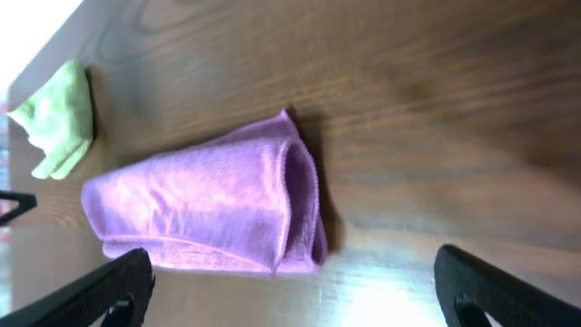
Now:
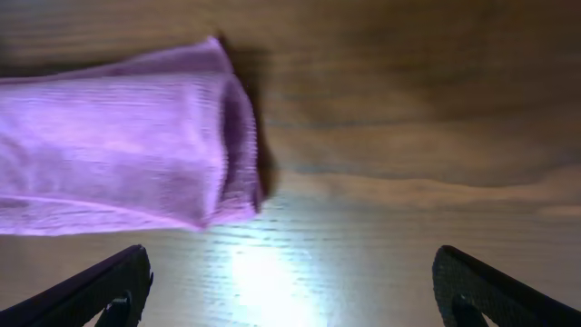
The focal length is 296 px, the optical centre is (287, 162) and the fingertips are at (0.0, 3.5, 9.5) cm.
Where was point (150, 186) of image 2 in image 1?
[239, 231]
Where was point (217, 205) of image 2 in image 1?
[284, 250]
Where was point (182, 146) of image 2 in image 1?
[260, 196]
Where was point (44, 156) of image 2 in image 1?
[177, 207]
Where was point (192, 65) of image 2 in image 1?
[270, 133]
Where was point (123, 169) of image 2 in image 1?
[223, 216]
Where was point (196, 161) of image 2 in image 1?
[271, 209]
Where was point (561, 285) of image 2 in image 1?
out of view
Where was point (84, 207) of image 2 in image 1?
[196, 248]
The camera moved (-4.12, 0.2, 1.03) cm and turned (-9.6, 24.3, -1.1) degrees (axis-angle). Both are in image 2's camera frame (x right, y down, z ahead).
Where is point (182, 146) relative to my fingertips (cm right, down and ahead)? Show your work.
In image 1: (260, 196)
Lens distortion: small
Corrected for the turn = (260, 196) rotated by (9.6, -24.3, 1.1) degrees = (119, 145)
Parallax in x = 119 - 182 = -63 px
Pixels from centre = 119 - 287 = -168 px
Depth = (focal length * move right - pixels from centre * move ahead) / parallax = (296 * (-4.12) - (-168) * 1.03) / (-63) = (-1219.52 - (-173.04)) / (-63) = -1046.48 / (-63) = 16.6 cm
Right of the camera = (x - centre x) * depth / focal length = (182 - 287) * 16.6 / 296 = -5.9 cm
Down from the camera = (y - centre y) * depth / focal length = (146 - 162) * 16.6 / 296 = -0.9 cm
Offset = (right, down, depth) - fingertips = (-5.9, -0.9, 16.6) - (0.0, 3.5, 9.5) = (-5.9, -4.4, 7.1) cm
Is that point where the fingertips would close? no
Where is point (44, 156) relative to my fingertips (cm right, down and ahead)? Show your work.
In image 1: (177, 207)
Lens distortion: small
Corrected for the turn = (177, 207) rotated by (9.6, -24.3, 1.1) degrees = (-4, 158)
Parallax in x = -4 - 44 = -48 px
Pixels from centre = -4 - 287 = -291 px
Depth = (focal length * move right - pixels from centre * move ahead) / parallax = (296 * (-4.12) - (-291) * 1.03) / (-48) = (-1219.52 - (-299.73)) / (-48) = -919.79 / (-48) = 19.2 cm
Right of the camera: about -16.1 cm
Down from the camera: about -0.4 cm
Offset = (right, down, depth) - fingertips = (-16.1, -0.4, 19.2) - (0.0, 3.5, 9.5) = (-16.1, -3.9, 9.7) cm
Is that point where the fingertips would close? no
